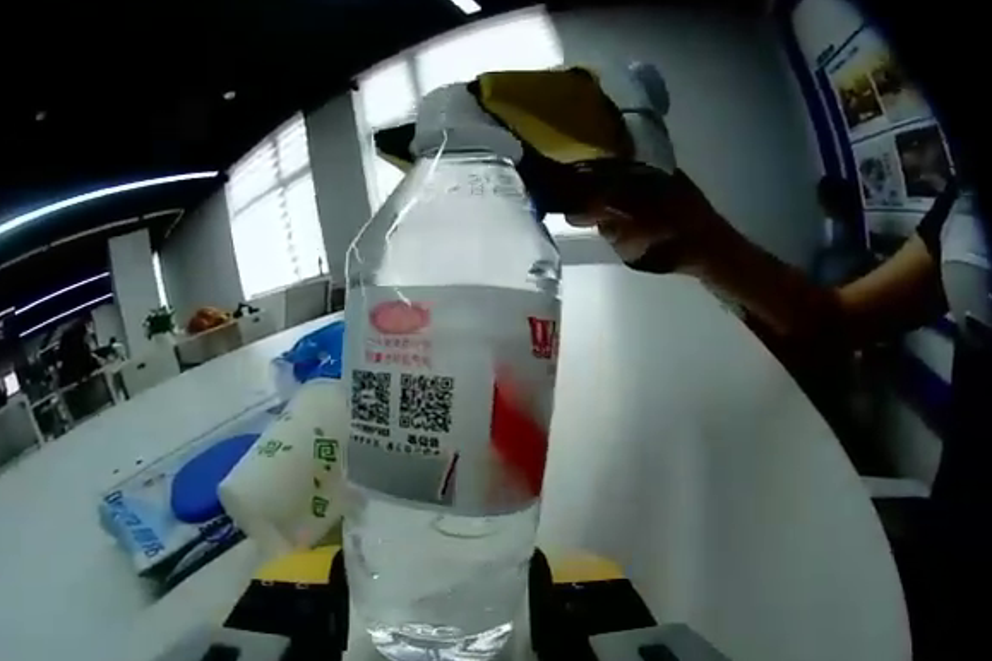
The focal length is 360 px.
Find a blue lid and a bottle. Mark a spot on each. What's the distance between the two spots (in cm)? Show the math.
Blue lid: at (197, 480), depth ≈ 20.4 cm
Bottle: at (451, 317), depth ≈ 7.5 cm
Difference across the image ≈ 19.6 cm
Depth difference = 20.4 − 7.5 = 12.9 cm
Distance = √(difference across the image² + depth difference²) = √(19.6² + 12.9²) = 23.5 cm
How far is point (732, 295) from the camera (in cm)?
20.1
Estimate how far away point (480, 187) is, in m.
0.08
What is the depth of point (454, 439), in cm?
7.7
